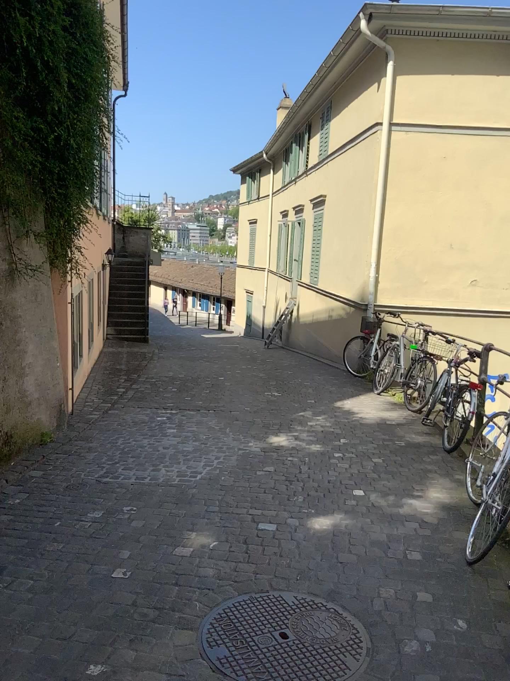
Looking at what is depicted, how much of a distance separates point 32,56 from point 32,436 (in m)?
3.02

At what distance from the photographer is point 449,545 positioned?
3234 mm

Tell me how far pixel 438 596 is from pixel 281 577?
754mm

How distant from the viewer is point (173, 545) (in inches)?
124

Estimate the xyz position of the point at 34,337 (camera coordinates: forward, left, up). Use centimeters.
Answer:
(491, 192, 1)

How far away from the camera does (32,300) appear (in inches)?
191

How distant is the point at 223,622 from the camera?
8.00 ft

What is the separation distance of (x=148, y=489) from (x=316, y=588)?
1.62 meters

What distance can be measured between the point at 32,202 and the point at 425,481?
3765 millimetres

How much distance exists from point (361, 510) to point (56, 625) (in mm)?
2027

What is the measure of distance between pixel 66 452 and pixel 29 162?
2.39m

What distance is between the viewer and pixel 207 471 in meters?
4.43

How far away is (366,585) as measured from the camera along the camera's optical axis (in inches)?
110

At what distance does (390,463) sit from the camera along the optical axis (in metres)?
4.75

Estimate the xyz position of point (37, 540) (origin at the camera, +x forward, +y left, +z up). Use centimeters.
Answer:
(316, 122, -113)

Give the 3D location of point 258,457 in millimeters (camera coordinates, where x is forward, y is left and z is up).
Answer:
(4828, -13, -1015)

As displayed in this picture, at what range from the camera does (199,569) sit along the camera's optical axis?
2.88 meters

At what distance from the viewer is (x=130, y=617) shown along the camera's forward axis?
2447 millimetres
